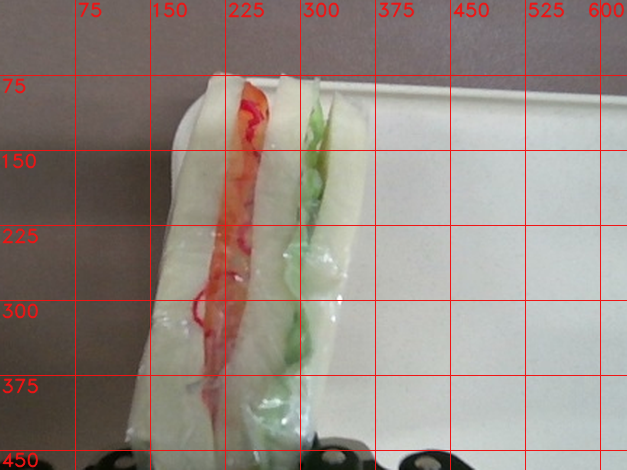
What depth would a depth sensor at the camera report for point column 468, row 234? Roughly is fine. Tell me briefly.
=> Approximately 253mm.
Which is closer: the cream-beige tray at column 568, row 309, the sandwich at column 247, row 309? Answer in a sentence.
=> That would be the sandwich.
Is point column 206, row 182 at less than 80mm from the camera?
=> No
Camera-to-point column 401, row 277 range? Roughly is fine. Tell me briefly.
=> Roughly 258mm.
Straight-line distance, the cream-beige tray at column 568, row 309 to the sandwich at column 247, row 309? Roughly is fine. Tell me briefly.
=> Just about 190mm.
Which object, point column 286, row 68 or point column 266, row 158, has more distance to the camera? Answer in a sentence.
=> The farther one is point column 286, row 68.
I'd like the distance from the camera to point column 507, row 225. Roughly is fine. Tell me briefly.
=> Roughly 253mm from the viewpoint.
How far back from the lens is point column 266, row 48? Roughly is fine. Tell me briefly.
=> 238mm, roughly.
